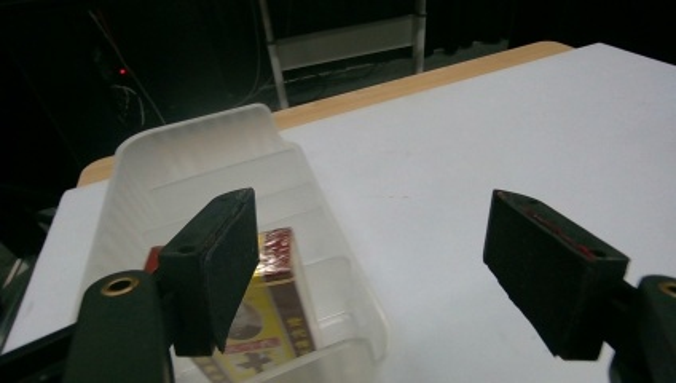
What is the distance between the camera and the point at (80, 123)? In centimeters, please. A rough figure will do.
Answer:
113 centimeters.
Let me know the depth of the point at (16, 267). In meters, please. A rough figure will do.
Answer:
1.19 meters.
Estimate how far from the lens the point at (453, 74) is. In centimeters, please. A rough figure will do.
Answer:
55 centimeters.
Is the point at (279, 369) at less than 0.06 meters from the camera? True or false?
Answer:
False.
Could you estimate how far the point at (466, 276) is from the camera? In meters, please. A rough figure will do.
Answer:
0.26 meters.
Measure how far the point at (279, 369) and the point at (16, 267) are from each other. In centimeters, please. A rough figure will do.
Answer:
153 centimeters.
